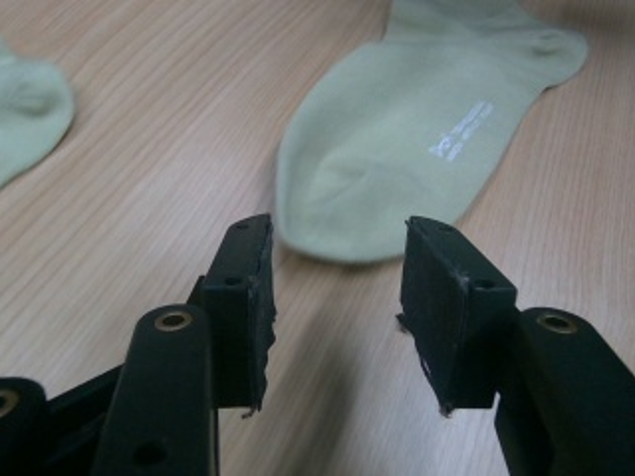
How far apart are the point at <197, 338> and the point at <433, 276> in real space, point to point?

47 millimetres

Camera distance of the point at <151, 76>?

185 millimetres

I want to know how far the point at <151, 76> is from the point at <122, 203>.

69 millimetres

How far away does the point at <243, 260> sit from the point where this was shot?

80 millimetres

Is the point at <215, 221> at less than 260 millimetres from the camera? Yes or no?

yes

